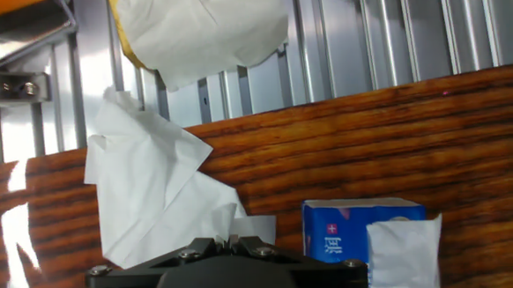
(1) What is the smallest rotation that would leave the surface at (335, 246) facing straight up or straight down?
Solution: approx. 5°
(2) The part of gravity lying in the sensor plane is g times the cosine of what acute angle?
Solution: approx. 86°
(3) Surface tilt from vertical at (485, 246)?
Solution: approx. 90°
